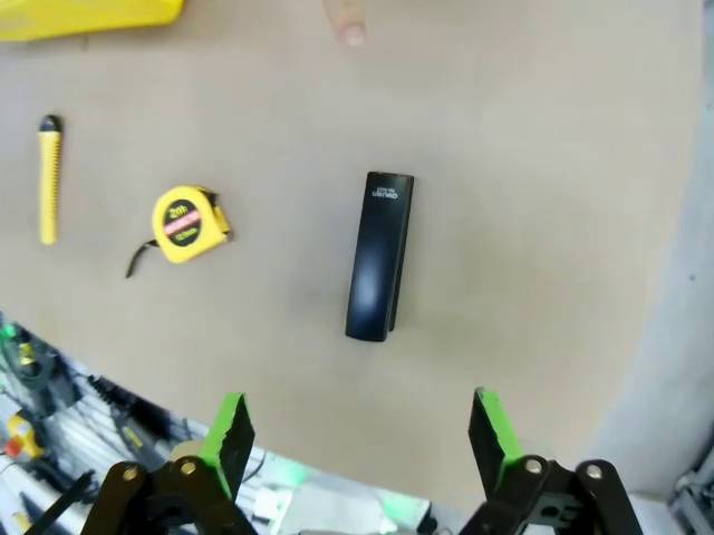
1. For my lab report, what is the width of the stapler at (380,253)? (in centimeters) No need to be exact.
approx. 3 centimeters
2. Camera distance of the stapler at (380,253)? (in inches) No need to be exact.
approx. 10 inches
